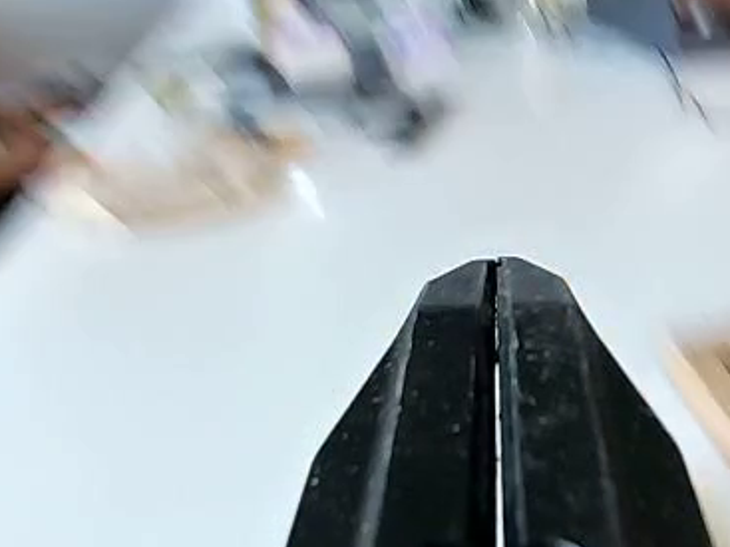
**Question:** Could you tell me how far apart the surface at (717,412) and the surface at (60,205) really are? Answer in a sentence.
**Answer:** The surface at (717,412) and the surface at (60,205) are 552 mm apart.

**Question:** Distance of the surface at (709,364) from the lens? Answer in a sentence.
**Answer:** As far as I can tell, the surface at (709,364) is 309 mm from the camera.

**Question:** Looking at this photo, what's the depth of the surface at (60,205)? Answer in a sentence.
**Answer:** Along the camera's viewing axis, the surface at (60,205) is 590 mm out.

**Question:** Give the depth of the surface at (695,104) relative to the camera. Answer in a sentence.
**Answer:** The surface at (695,104) is at a depth of 648 mm.

**Question:** which is nearer, the surface at (261,6) or the surface at (717,412)
Answer in a sentence.
**Answer:** Measured from the camera, the closer of the surface at (261,6) and the surface at (717,412) is the surface at (717,412).

**Question:** Depth to the surface at (347,60), please. Answer in a sentence.
**Answer:** The surface at (347,60) appears at a camera distance of 869 mm.

**Question:** Along the viewing direction, how far away is the surface at (428,313)? Answer in a sentence.
**Answer:** The surface at (428,313) is at a depth of 77 mm.

